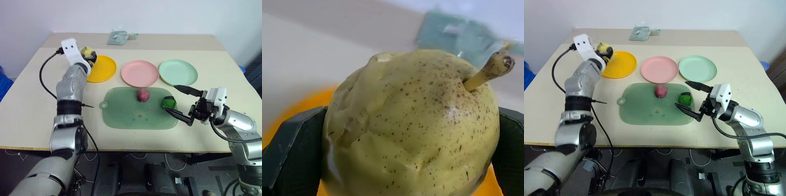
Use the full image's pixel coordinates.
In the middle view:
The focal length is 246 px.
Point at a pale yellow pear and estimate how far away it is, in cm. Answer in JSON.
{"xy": [409, 138], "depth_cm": 6.5}
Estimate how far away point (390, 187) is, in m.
0.066
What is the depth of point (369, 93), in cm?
7.2
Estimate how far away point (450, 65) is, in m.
0.076
